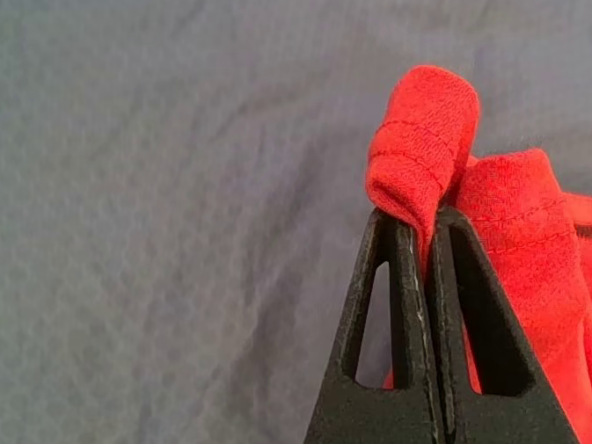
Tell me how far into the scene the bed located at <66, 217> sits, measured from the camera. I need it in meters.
0.236 m.

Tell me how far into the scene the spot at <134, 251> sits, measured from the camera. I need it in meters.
0.235 m.

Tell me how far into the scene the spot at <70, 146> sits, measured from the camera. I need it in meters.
0.243 m.

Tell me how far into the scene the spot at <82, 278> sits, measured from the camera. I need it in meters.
0.230 m.

